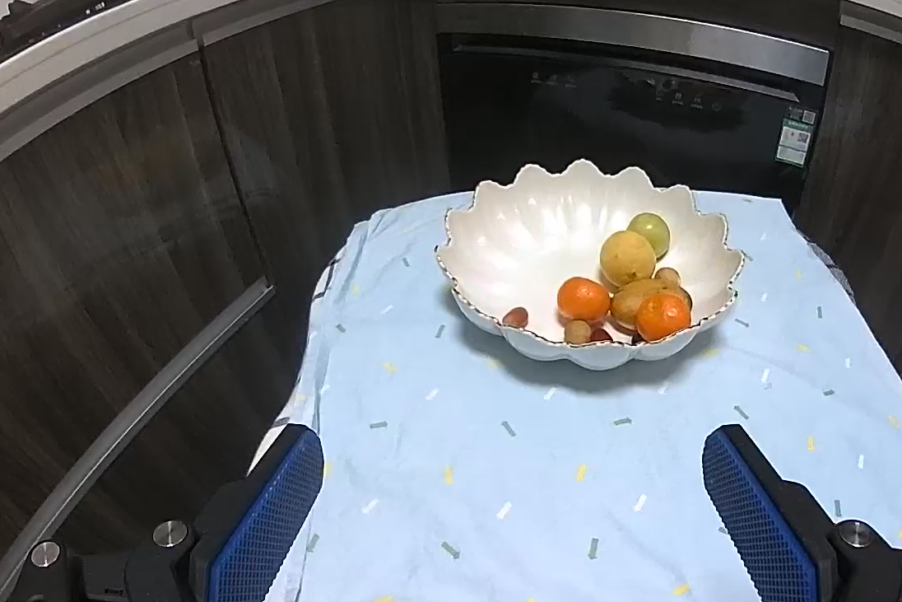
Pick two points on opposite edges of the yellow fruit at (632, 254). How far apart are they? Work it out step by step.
Real size ≈ 5.2 cm
Edge pixels: (600, 265), (652, 248)
Size in the image = √((652 - 600)² + (265 - 248)²) = 55 px
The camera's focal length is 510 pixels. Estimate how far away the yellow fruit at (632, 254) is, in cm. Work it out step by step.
Distance = focal length × real size / size in the image = 510 × 5.2 / 55 = 48.2 cm
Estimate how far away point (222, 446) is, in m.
0.589
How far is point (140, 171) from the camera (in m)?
0.400
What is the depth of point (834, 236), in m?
0.648
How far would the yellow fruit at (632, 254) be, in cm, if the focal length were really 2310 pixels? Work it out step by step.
Distance = focal length × real size / size in the image = 2310 × 5.2 / 55 = 218.4 cm
